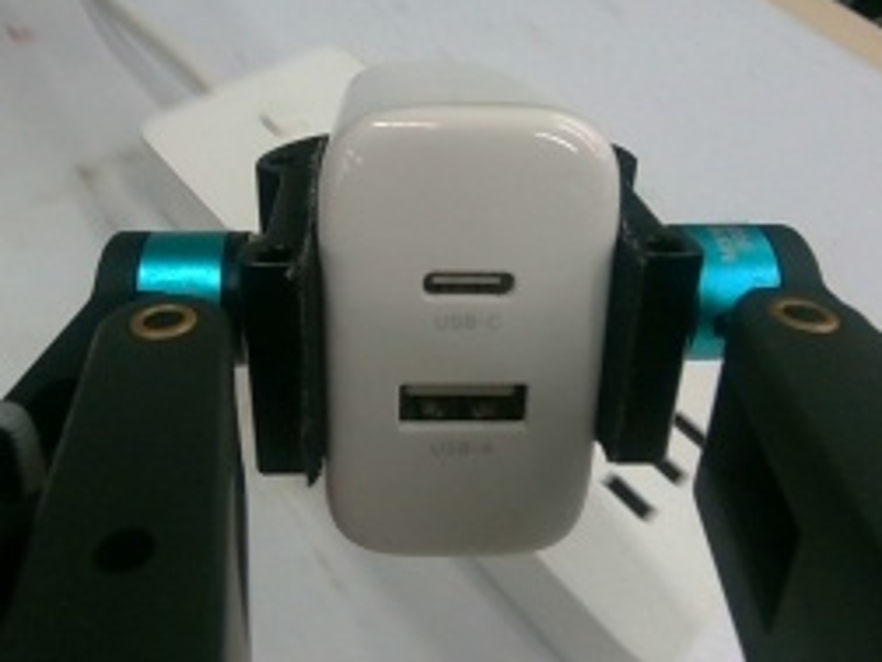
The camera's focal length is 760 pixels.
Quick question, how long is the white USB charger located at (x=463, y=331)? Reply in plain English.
It comes to about 0.058 metres.
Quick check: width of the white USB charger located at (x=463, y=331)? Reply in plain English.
Looks like 0.032 metres.
